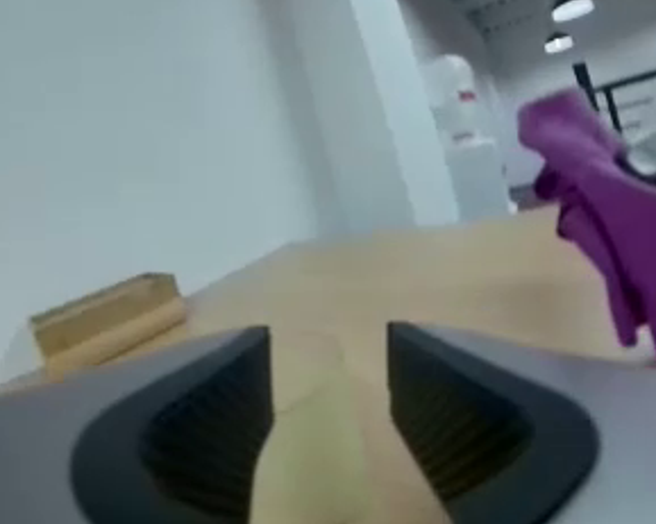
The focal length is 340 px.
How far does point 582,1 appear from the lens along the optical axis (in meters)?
2.161

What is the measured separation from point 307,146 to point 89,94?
64.4 cm

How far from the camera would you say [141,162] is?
0.600 meters

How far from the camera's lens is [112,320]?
1.431ft

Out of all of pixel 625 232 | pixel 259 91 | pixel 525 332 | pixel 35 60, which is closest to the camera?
pixel 625 232

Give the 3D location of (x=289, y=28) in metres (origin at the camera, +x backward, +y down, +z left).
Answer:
(-0.915, -0.742, 0.124)

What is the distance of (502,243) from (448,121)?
1.203 metres

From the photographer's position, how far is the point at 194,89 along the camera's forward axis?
26.51 inches

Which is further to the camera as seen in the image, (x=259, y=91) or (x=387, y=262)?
(x=259, y=91)

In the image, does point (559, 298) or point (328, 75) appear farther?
point (328, 75)

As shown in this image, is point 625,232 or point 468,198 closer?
point 625,232

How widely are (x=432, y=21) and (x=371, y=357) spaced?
114.46 inches

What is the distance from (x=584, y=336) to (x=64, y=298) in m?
0.685

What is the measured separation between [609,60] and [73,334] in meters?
5.151

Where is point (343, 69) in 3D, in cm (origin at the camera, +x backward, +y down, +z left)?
(-92.1, -58.0, -5.3)

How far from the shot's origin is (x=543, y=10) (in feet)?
9.827

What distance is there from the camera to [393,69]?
98.4 centimetres

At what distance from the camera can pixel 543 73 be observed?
336.2cm

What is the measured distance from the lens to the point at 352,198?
1.101m

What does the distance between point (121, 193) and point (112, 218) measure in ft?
0.166

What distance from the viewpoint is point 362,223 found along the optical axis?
1.119 metres

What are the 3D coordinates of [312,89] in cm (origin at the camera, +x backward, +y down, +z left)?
(-100.6, -55.5, 5.0)

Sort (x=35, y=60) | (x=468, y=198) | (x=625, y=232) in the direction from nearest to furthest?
(x=625, y=232) < (x=35, y=60) < (x=468, y=198)
